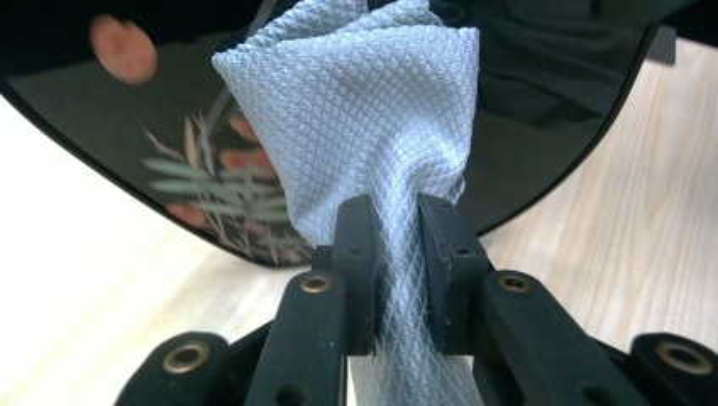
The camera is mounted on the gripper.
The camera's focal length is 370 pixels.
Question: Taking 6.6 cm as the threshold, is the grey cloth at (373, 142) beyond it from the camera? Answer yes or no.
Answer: Yes.

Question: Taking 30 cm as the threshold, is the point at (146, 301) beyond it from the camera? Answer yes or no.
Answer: No.

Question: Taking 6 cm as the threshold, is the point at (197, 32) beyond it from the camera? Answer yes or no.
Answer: Yes.

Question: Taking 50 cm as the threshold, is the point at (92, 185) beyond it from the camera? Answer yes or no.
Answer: No.

